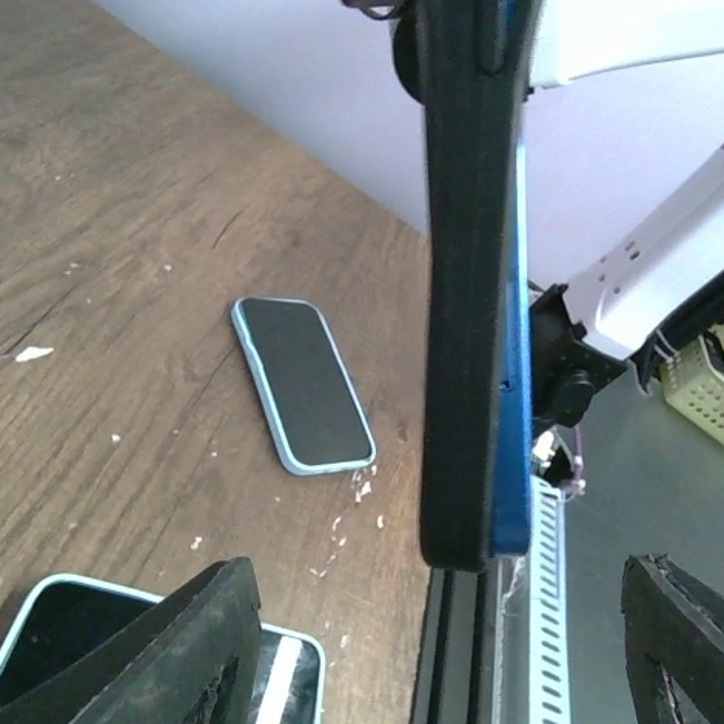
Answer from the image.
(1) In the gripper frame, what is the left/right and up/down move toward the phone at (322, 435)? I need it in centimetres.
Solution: Left: 8.2 cm, then down: 14.9 cm
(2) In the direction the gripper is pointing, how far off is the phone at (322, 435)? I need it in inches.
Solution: 11.9 in
